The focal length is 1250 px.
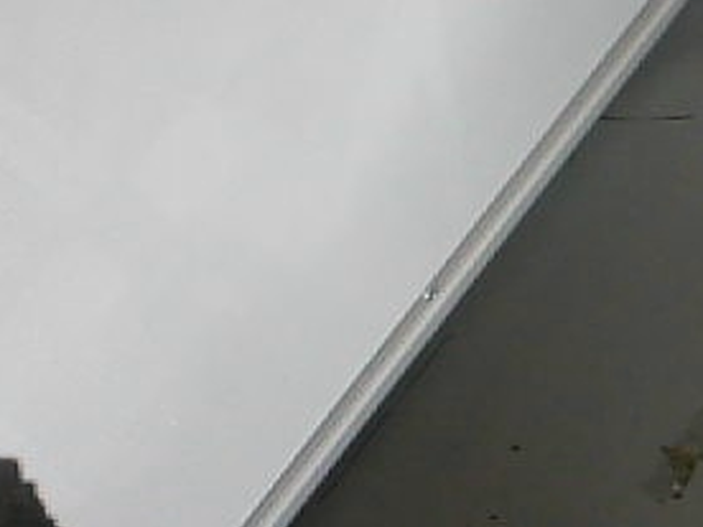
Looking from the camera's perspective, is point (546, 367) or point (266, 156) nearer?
point (266, 156)

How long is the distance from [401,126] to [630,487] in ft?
2.228

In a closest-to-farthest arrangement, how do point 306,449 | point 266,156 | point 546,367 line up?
point 266,156
point 306,449
point 546,367

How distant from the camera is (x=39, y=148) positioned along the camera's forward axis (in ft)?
1.235

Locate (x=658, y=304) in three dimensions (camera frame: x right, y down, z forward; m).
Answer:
(0.274, 0.036, 1.111)

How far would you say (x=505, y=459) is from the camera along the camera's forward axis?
1071 millimetres

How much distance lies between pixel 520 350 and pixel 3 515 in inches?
40.38

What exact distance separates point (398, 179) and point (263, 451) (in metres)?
0.110

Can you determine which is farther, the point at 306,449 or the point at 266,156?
the point at 306,449

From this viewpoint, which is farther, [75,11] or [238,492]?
[238,492]

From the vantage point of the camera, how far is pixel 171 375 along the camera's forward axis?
1.390 ft

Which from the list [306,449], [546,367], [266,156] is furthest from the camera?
[546,367]

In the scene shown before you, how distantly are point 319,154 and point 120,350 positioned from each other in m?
0.095

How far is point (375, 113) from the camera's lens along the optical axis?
444 millimetres

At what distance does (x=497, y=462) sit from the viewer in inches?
42.16

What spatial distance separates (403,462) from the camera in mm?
1079

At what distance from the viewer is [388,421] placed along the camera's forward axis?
1095 mm

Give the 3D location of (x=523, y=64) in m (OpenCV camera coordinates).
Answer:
(0.066, -0.076, 0.482)

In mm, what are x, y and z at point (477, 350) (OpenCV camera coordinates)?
(112, 77, 1113)

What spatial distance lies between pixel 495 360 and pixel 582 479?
5.08 inches

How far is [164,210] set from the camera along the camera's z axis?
40.5 centimetres

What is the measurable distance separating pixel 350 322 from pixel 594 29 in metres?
0.156

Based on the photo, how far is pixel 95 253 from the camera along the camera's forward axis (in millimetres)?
396
